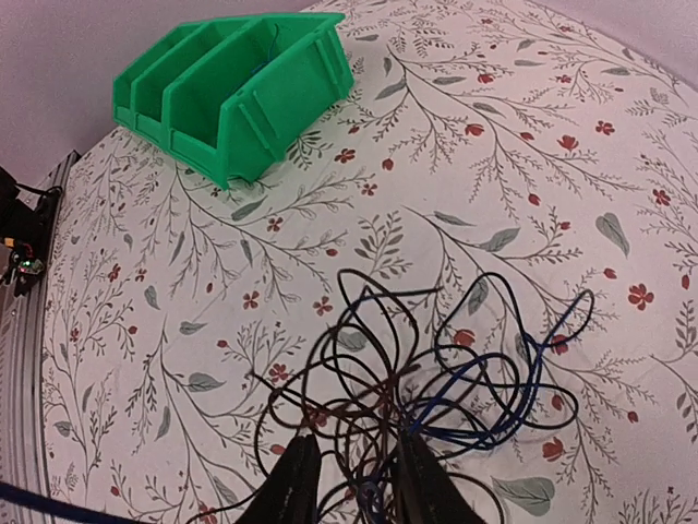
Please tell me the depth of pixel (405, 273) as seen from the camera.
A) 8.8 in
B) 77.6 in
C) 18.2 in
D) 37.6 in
A) 8.8 in
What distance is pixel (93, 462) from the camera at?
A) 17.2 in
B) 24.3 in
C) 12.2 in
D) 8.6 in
D) 8.6 in
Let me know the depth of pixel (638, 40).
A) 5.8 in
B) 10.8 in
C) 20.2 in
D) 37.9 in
B) 10.8 in
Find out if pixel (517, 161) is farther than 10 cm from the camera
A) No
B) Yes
B) Yes
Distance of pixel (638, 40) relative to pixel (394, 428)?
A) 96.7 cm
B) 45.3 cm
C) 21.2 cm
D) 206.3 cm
B) 45.3 cm
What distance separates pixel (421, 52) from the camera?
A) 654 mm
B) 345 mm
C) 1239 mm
B) 345 mm
